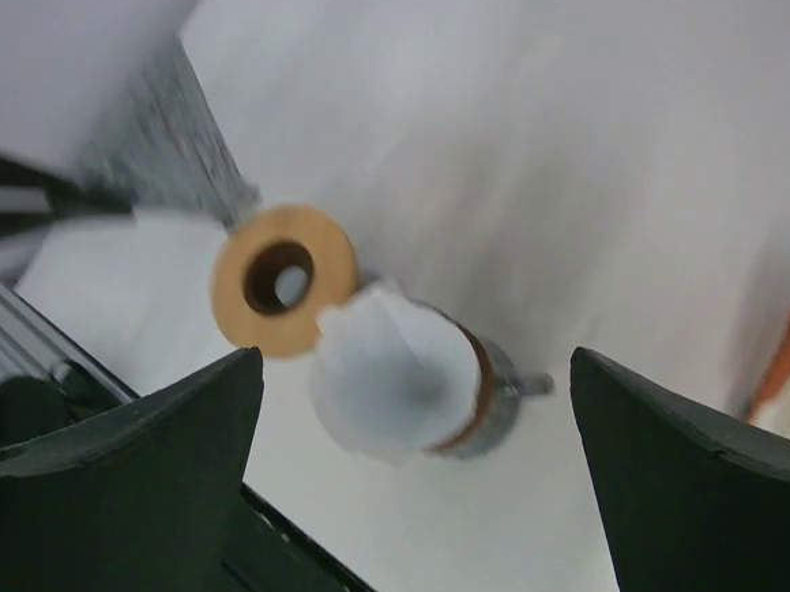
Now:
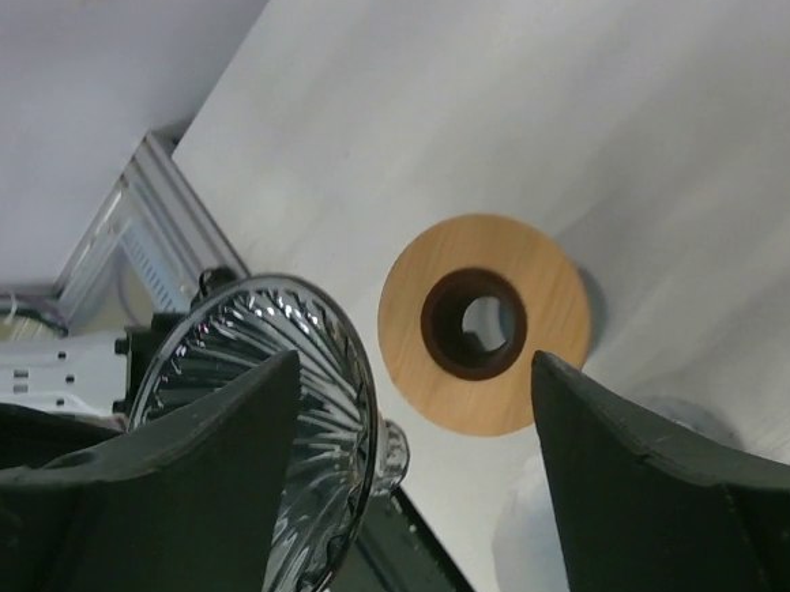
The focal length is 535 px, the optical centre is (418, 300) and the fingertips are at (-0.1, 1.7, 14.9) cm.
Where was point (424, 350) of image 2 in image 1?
[247, 307]
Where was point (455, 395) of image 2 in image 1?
[275, 331]
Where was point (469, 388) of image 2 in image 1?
[283, 323]
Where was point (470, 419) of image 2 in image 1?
[289, 346]
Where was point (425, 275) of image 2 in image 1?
[239, 254]
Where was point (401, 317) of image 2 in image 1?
[227, 294]
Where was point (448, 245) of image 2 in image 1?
[254, 231]
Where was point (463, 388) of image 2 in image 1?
[280, 324]
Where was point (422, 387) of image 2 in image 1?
[251, 335]
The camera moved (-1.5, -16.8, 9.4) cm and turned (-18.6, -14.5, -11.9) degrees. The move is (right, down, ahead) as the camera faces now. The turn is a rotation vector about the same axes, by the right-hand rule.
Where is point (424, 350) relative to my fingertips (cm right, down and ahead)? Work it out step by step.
Match in image 1: (247, 307)
Lens distortion: small
With the camera's turn undone = (247, 307) rotated by (18.6, 14.5, 11.9) degrees = (403, 109)
Disparity in y = 109 − 350 = -241 px
Pixels from centre = 109 − 300 = -191 px
Depth = (focal length × move down − pixels from centre × move ahead) / disparity = (535 × (-16.8) − (-191) × 9.4) / (-241) = (-8988 − (-1795.4)) / (-241) = -7192.6 / (-241) = 29.8 cm
Right of the camera = (x − centre x) × depth / focal length = (424 − 418) × 29.8 / 535 = 0.3 cm
Down from the camera = (y − centre y) × depth / focal length = (350 − 300) × 29.8 / 535 = 2.8 cm
From the fingertips = (right, down, depth) − fingertips = (0.3, 2.8, 29.8) − (-0.1, 1.7, 14.9) = (0.4, 1.1, 14.9) cm
Between the fingers? no
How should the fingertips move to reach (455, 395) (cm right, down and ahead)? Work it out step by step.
Match in image 1: (275, 331)
Lens distortion: small
With the camera's turn undone = (275, 331) rotated by (18.6, 14.5, 11.9) degrees = (426, 139)
Disparity in y = 139 − 395 = -256 px
Pixels from centre = 139 − 300 = -161 px
Depth = (focal length × move down − pixels from centre × move ahead) / disparity = (535 × (-16.8) − (-161) × 9.4) / (-256) = (-8988 − (-1513.4)) / (-256) = -7474.6 / (-256) = 29.2 cm
Right of the camera = (x − centre x) × depth / focal length = (455 − 418) × 29.2 / 535 = 2.0 cm
Down from the camera = (y − centre y) × depth / focal length = (395 − 300) × 29.2 / 535 = 5.2 cm
From the fingertips = (right, down, depth) − fingertips = (2.0, 5.2, 29.2) − (-0.1, 1.7, 14.9) = (2.1, 3.5, 14.3) cm
Between the fingers? no
